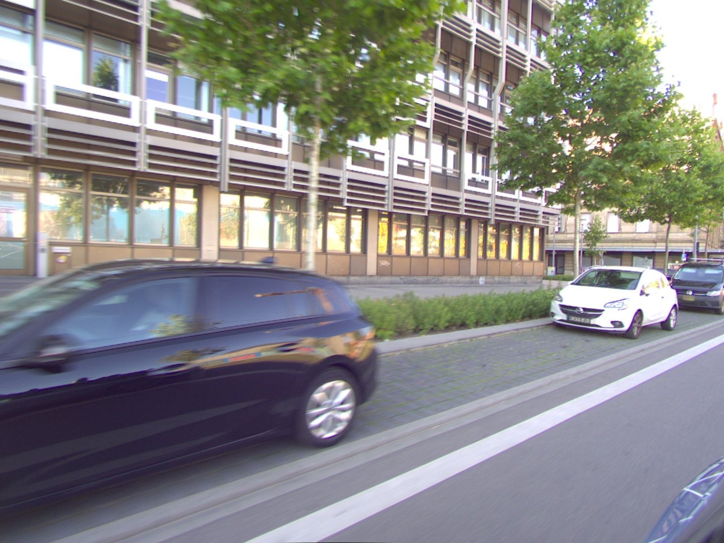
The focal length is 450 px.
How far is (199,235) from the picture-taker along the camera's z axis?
15.0 meters

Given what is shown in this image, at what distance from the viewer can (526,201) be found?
85.3ft

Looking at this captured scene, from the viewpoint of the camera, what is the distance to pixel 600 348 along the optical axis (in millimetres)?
8239

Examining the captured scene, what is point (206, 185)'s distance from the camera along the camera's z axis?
15.0m

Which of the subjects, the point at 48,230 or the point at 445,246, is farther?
the point at 445,246

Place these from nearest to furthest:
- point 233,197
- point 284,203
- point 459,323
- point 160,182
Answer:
1. point 459,323
2. point 160,182
3. point 233,197
4. point 284,203

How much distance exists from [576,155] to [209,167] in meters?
11.3

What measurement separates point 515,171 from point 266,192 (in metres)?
9.22

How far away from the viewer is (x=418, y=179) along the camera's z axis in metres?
20.2

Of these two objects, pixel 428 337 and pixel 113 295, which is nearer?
pixel 113 295

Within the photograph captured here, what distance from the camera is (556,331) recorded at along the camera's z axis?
9.96 m

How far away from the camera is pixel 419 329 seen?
8.88 meters

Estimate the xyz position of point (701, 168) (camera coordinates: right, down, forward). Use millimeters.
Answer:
(14497, -4272, 20014)

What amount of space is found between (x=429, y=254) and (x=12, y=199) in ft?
55.4

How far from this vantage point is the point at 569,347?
319 inches

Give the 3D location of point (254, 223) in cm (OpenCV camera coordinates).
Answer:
(-403, -175, 1667)

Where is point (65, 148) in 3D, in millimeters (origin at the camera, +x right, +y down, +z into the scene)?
(-7851, -3146, 11448)

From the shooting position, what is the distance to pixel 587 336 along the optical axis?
9.43m

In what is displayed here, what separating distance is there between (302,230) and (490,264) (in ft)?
40.9

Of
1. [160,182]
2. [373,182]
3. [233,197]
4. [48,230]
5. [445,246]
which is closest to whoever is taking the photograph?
[48,230]

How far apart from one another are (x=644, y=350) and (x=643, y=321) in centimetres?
167

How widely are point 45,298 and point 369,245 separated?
57.4ft

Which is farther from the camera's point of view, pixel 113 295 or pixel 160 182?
pixel 160 182
